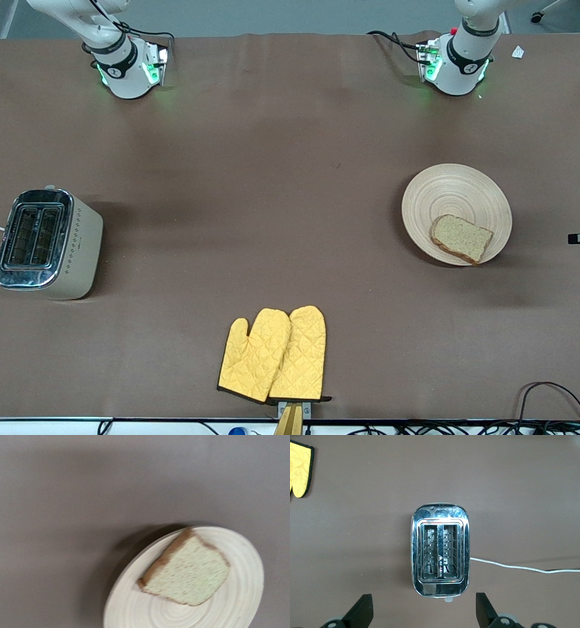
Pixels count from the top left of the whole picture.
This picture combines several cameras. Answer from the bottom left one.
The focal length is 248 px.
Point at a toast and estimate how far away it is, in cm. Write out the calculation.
Pixel: (186, 572)
Edges: (166, 598), (212, 545)
Span in pixels = √((212 − 166)² + (598 − 545)²) = 70 px
Physical span ≈ 10.9 cm
Depth = focal length × physical span / span in pixels = 248 × 10.9 / 70 = 38.6 cm
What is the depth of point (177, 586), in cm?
39.4
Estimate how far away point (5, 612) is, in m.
0.36
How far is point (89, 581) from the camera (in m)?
0.39
